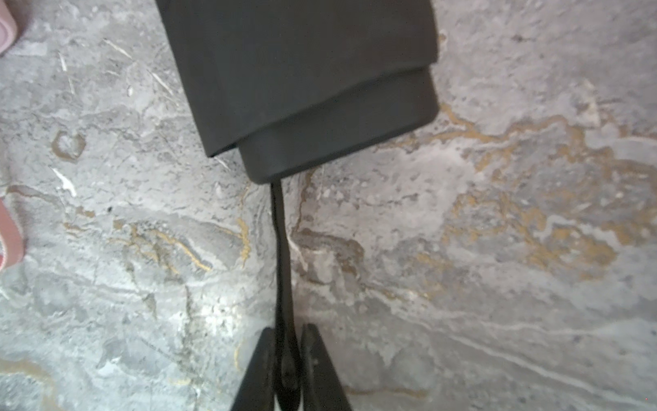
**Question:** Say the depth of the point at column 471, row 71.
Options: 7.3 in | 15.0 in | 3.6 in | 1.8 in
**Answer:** 3.6 in

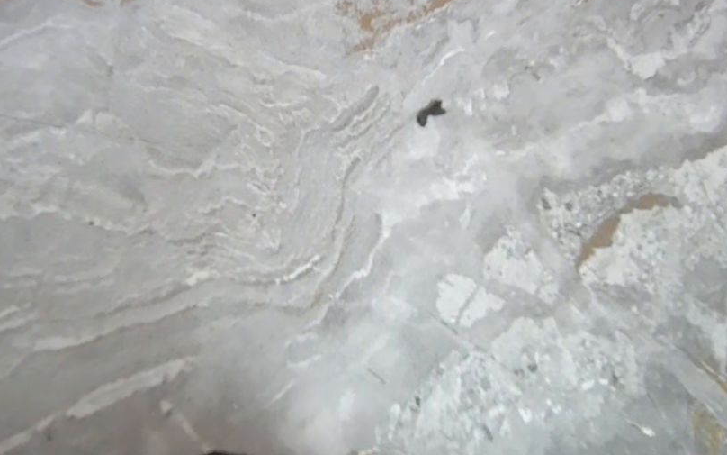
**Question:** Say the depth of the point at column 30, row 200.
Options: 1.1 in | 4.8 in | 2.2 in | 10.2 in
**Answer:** 4.8 in

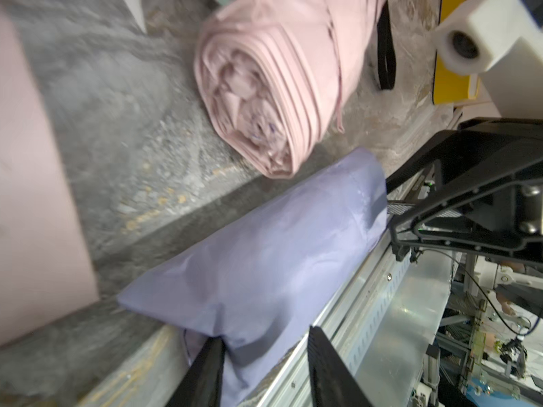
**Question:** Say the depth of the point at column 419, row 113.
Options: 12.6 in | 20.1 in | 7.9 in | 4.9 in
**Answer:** 12.6 in

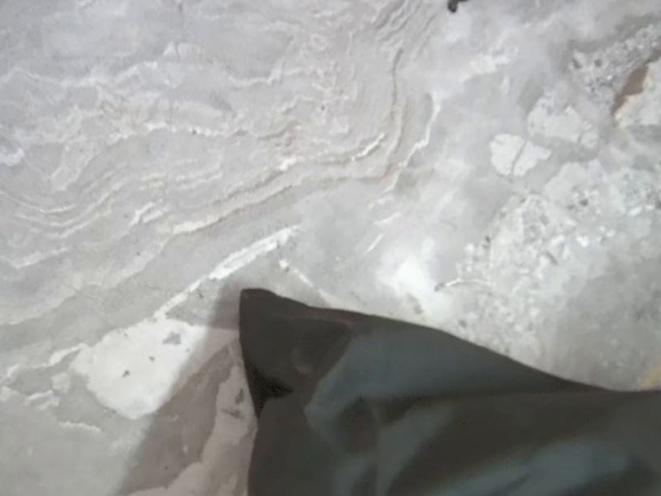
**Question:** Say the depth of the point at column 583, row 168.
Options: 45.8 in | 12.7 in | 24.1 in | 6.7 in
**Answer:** 6.7 in

